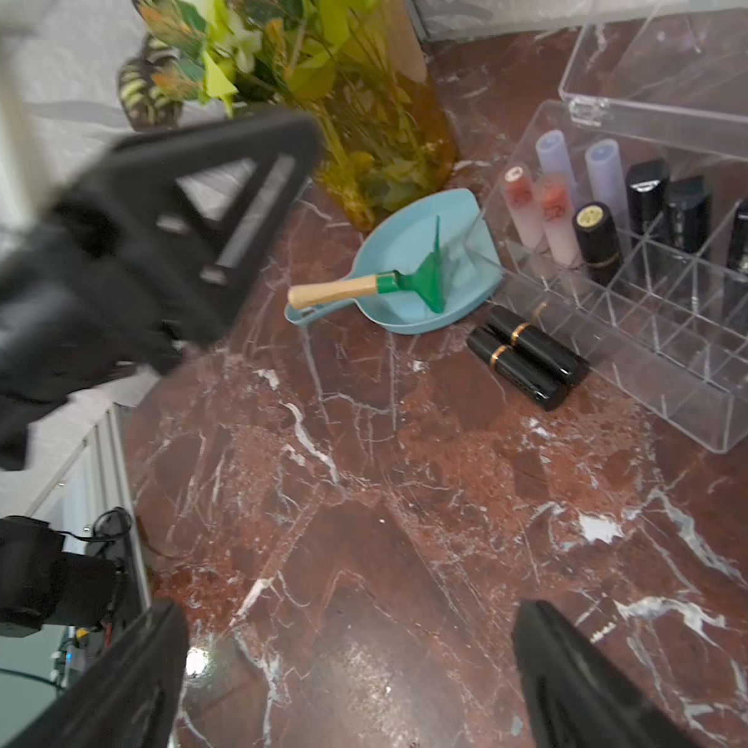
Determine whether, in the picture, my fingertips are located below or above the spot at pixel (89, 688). above
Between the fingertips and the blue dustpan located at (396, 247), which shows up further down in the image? the fingertips
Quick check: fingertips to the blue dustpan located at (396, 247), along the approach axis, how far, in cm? 38.9
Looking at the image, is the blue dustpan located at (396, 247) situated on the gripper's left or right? right
